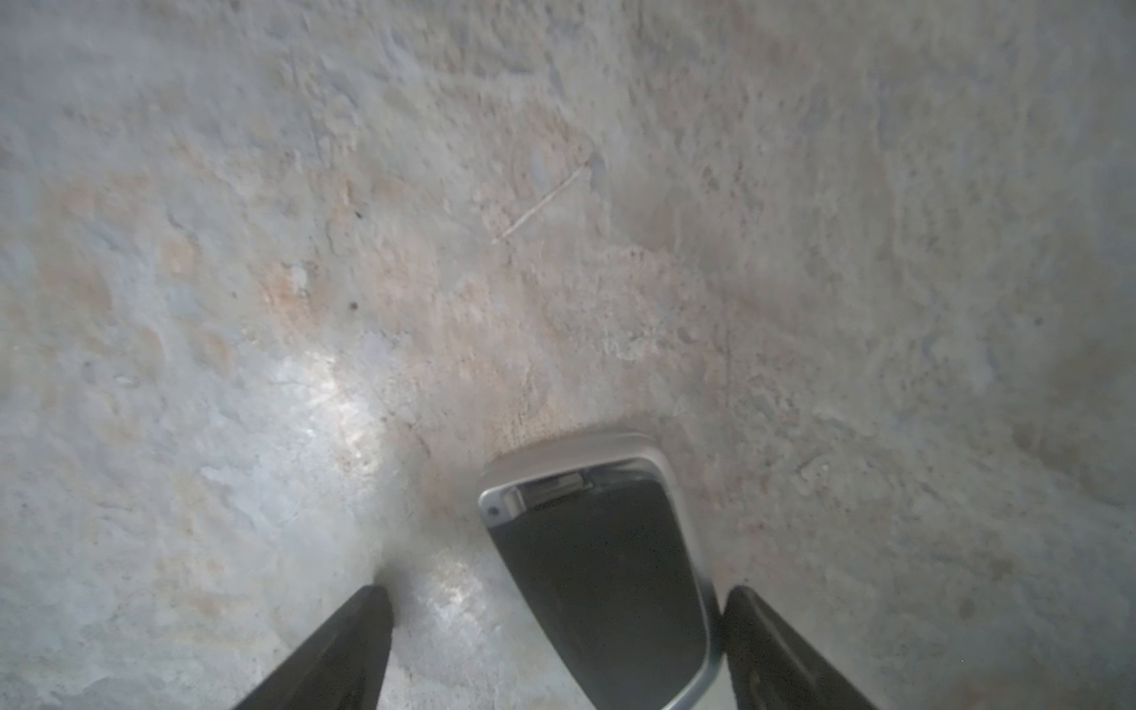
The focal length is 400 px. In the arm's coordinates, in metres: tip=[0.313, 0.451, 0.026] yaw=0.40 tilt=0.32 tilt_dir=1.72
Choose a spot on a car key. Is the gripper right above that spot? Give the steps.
Car key: at (602, 572)
Where the gripper would land: (555, 598)
Error right in the image ≈ 0.010 m
Error up in the image ≈ 0.011 m
Image right, in the arm's axes = (cos(yaw), sin(yaw)) = (cos(0.40), sin(0.40)) = (0.921, 0.389)
Image up, in the arm's axes = (-sin(yaw), cos(yaw)) = (-0.389, 0.921)
Move = error right · image right + error up · image up = 0.010 · (0.921, 0.389) + 0.011 · (-0.389, 0.921) = (0.005, 0.014) m
Target = tip + move = (0.313, 0.451) + (0.005, 0.014) = (0.318, 0.465) m
Distance to move = √(0.005² + 0.014²) = 0.015 m
Lined up (within 0.02 m)? 0.015 < 0.02, so yes
